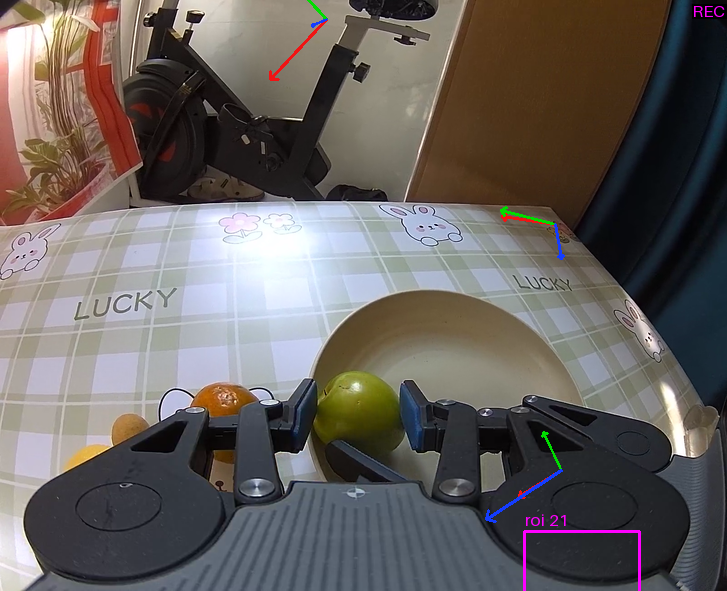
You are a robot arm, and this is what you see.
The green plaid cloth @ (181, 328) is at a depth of 220 millimetres.
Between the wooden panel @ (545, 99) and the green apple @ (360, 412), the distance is 517 millimetres.
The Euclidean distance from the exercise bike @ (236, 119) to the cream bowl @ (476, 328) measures 679 millimetres.
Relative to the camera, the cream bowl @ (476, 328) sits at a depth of 250 millimetres.
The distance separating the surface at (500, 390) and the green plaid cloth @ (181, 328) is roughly 234 millimetres.
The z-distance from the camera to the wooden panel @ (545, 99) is 383 millimetres.
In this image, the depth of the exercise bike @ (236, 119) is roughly 633 millimetres.
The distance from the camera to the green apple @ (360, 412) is 144 millimetres.
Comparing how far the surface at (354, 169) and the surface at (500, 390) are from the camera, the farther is the surface at (354, 169).
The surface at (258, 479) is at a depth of 63 millimetres.
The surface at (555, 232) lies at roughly 435 millimetres from the camera.
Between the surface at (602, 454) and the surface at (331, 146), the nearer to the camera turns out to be the surface at (602, 454).
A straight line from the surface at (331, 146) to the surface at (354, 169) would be 125 millimetres long.
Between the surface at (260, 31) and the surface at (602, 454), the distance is 1303 millimetres.
